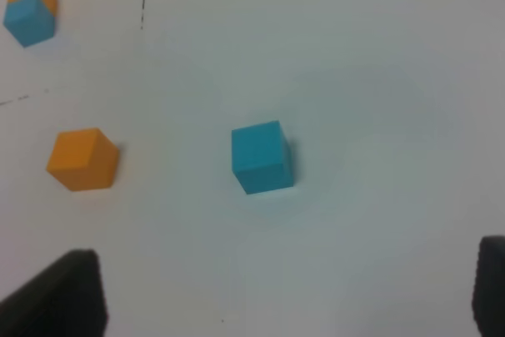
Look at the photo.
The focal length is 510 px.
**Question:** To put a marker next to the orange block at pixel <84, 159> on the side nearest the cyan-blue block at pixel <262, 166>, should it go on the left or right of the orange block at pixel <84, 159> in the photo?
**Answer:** right

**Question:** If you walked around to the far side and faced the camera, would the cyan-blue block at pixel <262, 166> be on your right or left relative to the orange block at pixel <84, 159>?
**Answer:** left

